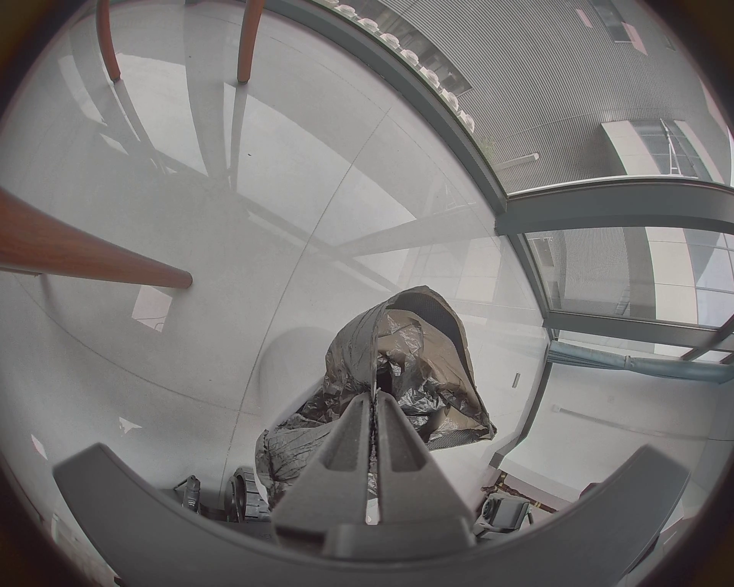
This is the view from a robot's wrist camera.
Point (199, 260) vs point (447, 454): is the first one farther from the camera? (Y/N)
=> N
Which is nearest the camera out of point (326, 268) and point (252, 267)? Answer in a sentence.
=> Point (252, 267) is nearer the lens.
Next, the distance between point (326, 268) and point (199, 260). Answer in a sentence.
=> It's about 23.0 cm.
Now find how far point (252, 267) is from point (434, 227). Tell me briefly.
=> 48.9 cm
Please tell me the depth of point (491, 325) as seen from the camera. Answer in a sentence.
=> That's 81.3 cm.
